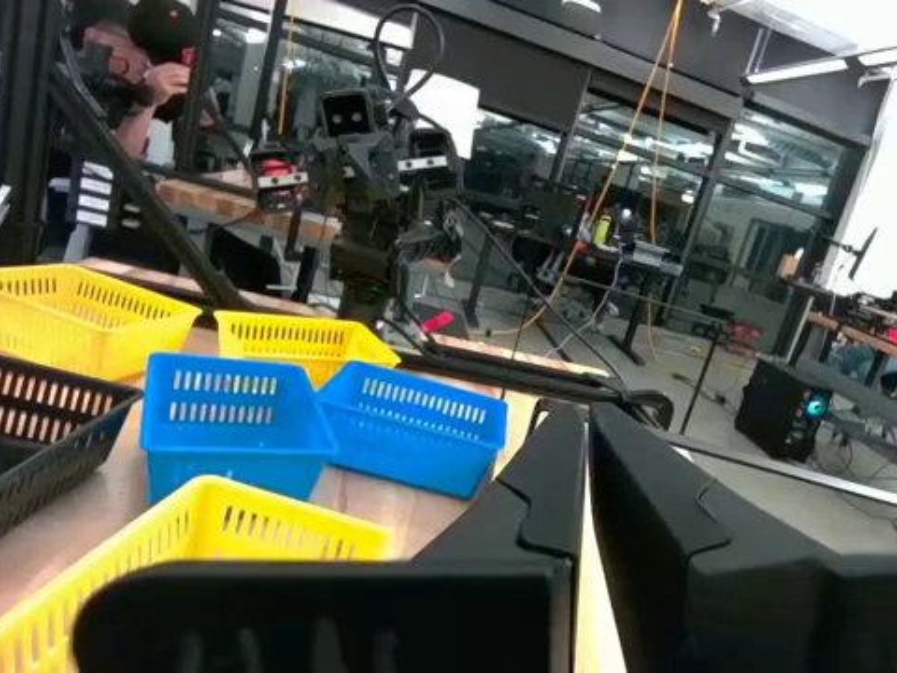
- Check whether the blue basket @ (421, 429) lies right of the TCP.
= no
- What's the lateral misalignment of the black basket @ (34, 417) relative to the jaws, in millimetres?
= 334 left
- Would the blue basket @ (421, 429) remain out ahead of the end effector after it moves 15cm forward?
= yes
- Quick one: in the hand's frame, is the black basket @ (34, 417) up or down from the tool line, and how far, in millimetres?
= 132 down
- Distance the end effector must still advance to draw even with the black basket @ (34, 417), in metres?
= 0.249
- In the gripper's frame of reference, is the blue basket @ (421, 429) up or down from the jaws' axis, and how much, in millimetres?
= 173 down
